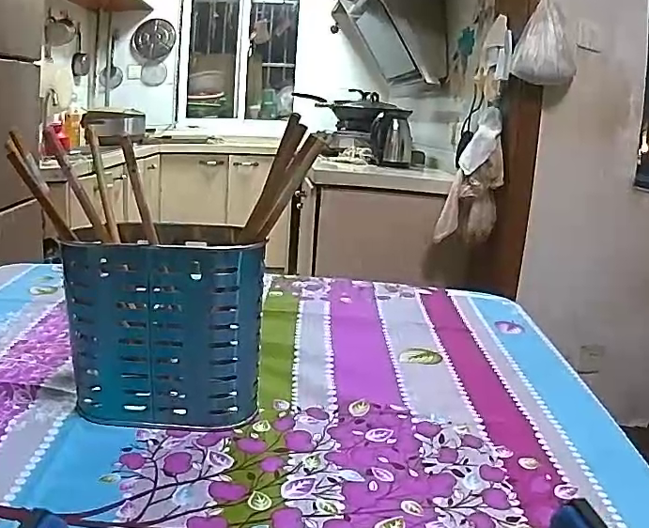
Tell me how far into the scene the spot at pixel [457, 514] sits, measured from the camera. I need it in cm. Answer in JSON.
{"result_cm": 33.6}

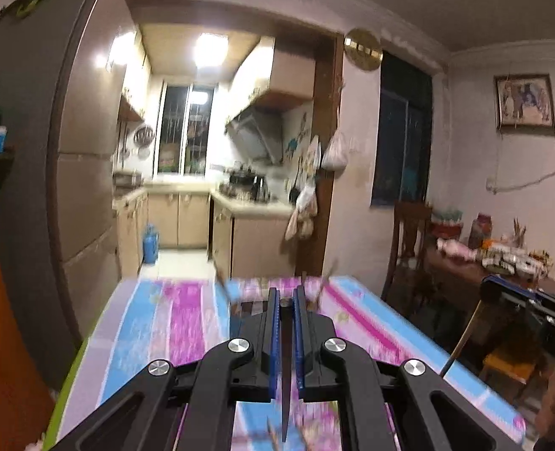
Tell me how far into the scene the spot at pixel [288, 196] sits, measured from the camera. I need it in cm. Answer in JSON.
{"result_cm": 226.3}

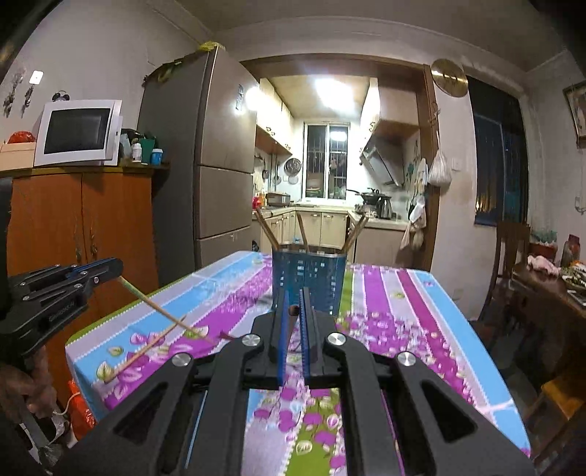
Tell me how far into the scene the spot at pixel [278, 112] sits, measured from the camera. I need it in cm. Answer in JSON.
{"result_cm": 257.1}

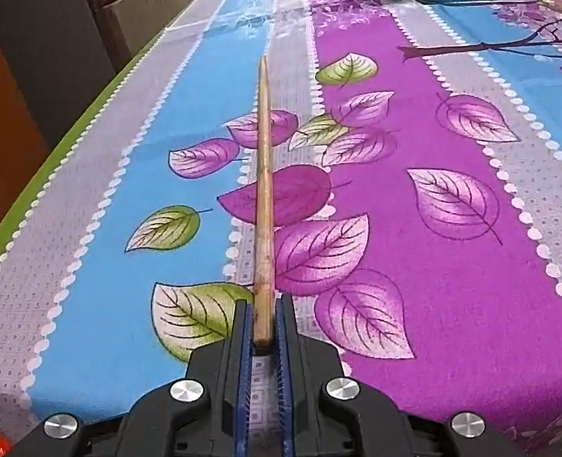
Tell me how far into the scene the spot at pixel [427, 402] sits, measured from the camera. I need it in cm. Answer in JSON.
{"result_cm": 10.3}

